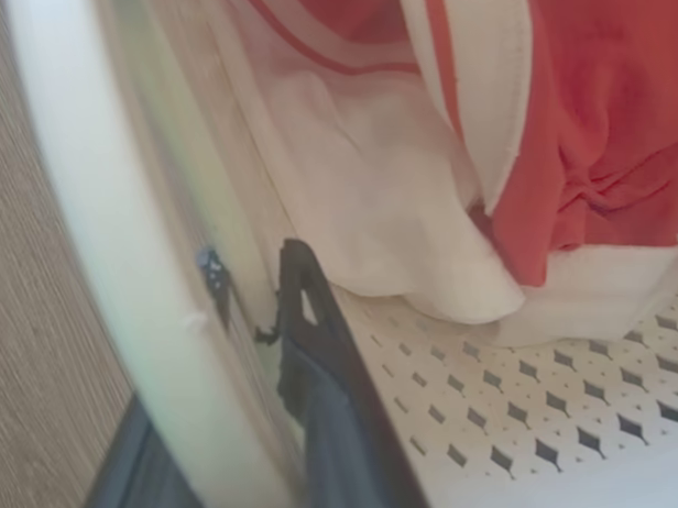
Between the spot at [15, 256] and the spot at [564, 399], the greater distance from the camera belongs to the spot at [15, 256].
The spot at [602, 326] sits 7.6 in from the camera.
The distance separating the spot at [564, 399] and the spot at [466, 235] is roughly 2.7 in.
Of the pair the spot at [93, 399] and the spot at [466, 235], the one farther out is the spot at [93, 399].
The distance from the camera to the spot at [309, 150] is 6.3 in.
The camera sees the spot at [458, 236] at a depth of 5.9 in.
